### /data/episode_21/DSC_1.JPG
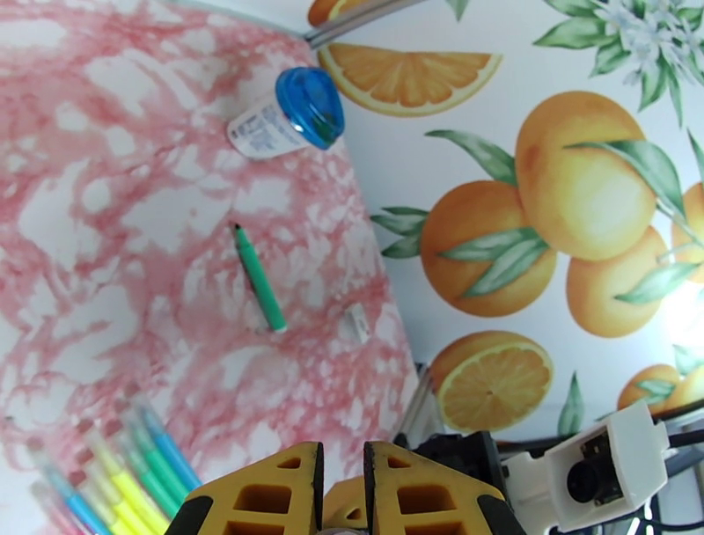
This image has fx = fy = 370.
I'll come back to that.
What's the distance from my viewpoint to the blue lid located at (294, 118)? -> I'd say 33.1 cm.
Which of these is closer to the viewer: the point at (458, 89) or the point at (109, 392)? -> The point at (109, 392) is closer.
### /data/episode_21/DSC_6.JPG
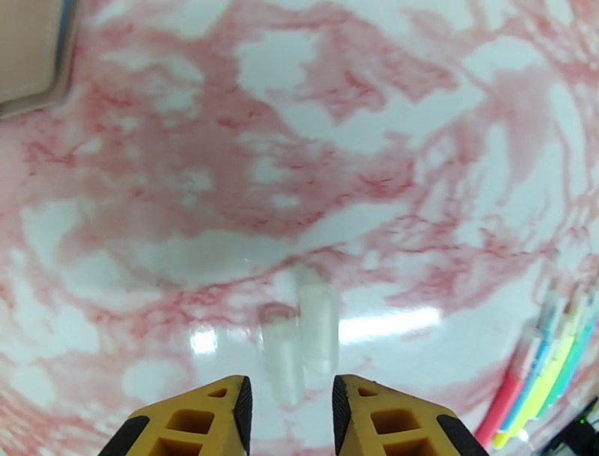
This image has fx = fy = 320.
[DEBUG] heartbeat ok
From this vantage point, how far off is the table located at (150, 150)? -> Approximately 10.0 cm.
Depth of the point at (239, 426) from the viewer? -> Its depth is about 7.0 cm.
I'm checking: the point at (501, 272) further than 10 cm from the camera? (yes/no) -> Yes
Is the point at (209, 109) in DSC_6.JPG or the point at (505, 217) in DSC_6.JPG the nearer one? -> The point at (209, 109) in DSC_6.JPG, I think.
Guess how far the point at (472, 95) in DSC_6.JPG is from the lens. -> 11.1 cm, roughly.
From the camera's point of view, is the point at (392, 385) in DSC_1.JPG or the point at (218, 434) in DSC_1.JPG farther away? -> The point at (392, 385) in DSC_1.JPG is the farther one.
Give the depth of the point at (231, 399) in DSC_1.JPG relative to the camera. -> About 32.1 cm from the camera.
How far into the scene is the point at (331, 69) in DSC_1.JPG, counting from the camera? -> Looks like 66.0 cm.
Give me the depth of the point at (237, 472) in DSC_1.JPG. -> Estimated at 7.0 cm.
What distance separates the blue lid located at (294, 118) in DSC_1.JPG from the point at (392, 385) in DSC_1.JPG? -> It comes to 46.2 cm.
